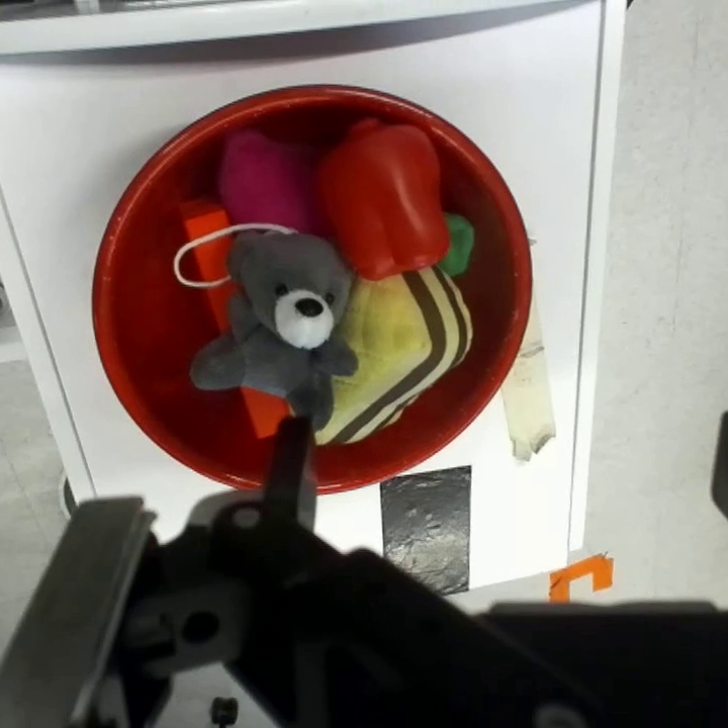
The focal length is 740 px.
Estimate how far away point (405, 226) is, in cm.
23.7
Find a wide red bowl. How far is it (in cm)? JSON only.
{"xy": [155, 325], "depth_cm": 27.9}
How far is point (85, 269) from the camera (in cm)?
29.4
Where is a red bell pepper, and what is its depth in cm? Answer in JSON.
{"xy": [379, 173], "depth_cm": 23.2}
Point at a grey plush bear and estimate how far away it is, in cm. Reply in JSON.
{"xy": [280, 355], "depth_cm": 25.0}
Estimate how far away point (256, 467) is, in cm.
29.3
